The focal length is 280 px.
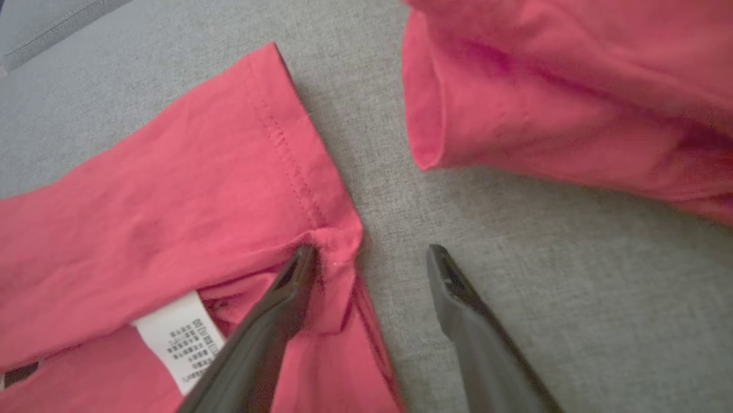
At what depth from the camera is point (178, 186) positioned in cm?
11.3

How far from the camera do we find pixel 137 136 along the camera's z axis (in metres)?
0.125

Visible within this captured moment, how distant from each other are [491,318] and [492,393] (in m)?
0.018

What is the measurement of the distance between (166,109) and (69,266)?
0.255 feet

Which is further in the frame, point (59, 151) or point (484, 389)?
point (59, 151)

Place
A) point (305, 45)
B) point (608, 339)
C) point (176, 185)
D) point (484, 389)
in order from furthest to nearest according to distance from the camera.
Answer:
point (305, 45)
point (176, 185)
point (608, 339)
point (484, 389)

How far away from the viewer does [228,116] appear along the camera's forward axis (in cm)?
11.3

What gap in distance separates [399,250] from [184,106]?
11.0cm

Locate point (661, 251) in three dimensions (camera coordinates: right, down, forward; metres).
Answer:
(0.093, 0.007, 0.086)

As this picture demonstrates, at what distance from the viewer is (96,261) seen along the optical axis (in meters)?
0.111

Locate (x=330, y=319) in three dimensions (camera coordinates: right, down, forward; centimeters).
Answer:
(-1.3, 3.1, 9.8)

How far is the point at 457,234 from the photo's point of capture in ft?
0.328

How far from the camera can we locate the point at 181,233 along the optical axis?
11.0 cm

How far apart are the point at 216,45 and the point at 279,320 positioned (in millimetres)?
156

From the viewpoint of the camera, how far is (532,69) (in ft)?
0.205

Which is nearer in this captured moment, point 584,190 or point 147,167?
point 584,190

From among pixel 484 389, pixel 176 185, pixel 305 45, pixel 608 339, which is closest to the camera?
pixel 484 389

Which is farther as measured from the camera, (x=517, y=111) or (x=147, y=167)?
(x=147, y=167)

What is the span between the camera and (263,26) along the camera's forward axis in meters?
0.148

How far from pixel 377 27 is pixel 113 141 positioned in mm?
149

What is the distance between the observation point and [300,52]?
5.35 inches

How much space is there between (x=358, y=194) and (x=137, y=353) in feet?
0.351

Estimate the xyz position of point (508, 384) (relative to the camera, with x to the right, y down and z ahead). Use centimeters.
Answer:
(2.9, 3.2, 5.7)
